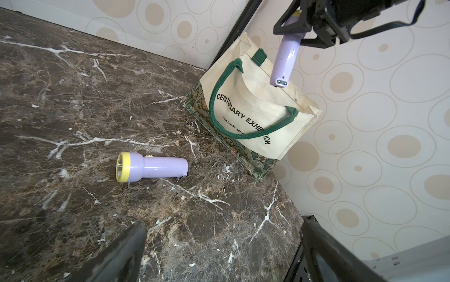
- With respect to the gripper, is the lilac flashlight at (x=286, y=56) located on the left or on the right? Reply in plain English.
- Relative to my fingers, the lilac flashlight at (x=286, y=56) is on my right.
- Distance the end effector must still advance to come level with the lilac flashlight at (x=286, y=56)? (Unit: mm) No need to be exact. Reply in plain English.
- The fingertips would come level with the lilac flashlight at (x=286, y=56) after a forward move of 257 millimeters.
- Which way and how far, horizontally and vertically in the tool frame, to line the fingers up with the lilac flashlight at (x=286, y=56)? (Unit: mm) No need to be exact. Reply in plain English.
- To line the gripper up with the lilac flashlight at (x=286, y=56) in its own frame, it should move 115 millimeters right and 87 millimeters up.
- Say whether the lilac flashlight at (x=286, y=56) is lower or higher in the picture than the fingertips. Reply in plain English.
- In the picture, the lilac flashlight at (x=286, y=56) appears higher than the fingertips.
